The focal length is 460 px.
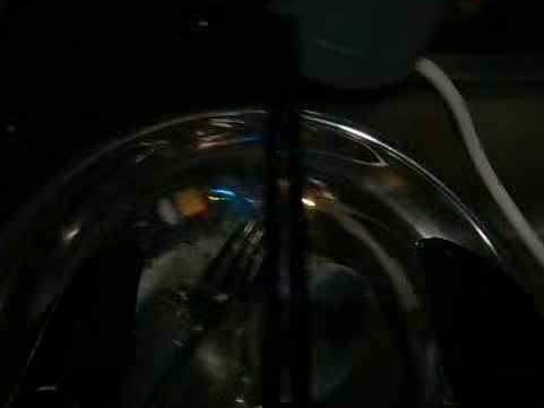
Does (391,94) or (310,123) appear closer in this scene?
(310,123)

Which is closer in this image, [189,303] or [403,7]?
[189,303]

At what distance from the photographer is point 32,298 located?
0.15 meters

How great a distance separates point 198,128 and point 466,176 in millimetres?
236

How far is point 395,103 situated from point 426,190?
0.551 feet

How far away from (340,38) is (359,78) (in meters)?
0.03

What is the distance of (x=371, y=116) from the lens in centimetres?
32.4

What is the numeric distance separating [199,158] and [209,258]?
4.0cm

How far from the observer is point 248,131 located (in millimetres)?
186

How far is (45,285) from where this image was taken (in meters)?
0.15

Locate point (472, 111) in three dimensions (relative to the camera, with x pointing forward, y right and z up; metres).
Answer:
(0.345, 0.146, 0.068)

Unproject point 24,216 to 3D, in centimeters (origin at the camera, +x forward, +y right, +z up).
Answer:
(15.6, -8.6, -0.4)

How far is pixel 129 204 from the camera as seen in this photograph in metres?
0.18

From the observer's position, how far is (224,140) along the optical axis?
0.604 ft

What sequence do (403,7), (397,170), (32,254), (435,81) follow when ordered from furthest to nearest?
(435,81) > (403,7) > (397,170) > (32,254)

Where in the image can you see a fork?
(227,261)

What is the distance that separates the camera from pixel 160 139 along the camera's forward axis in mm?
181

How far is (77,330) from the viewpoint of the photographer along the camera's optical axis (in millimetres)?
73
